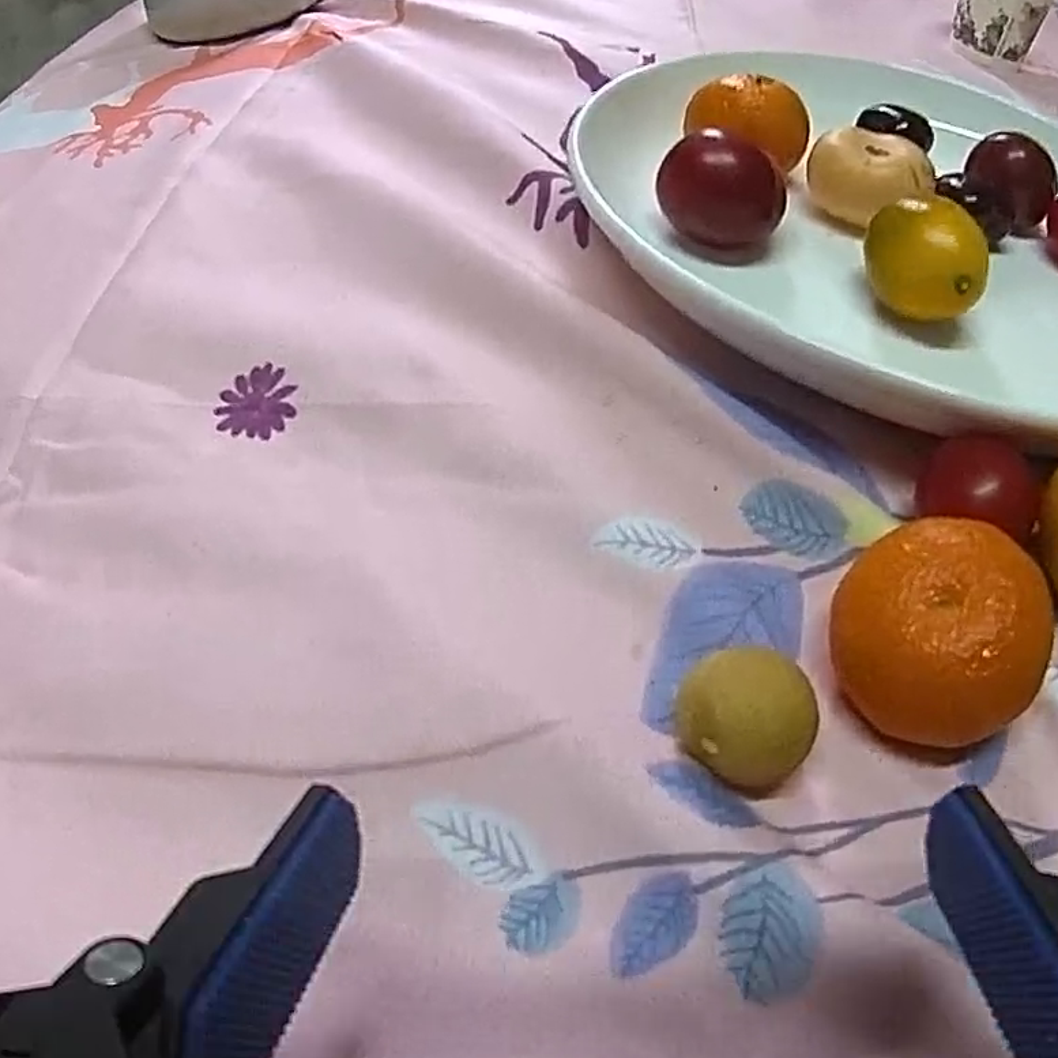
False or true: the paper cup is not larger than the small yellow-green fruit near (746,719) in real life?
false
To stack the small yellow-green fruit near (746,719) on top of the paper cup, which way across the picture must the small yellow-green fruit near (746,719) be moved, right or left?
right
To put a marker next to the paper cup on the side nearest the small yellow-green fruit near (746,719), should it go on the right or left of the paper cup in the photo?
left
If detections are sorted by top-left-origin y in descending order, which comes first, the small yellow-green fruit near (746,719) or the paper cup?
the small yellow-green fruit
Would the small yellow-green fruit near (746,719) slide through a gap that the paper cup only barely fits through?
yes
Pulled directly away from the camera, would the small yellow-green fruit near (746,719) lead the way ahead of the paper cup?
no
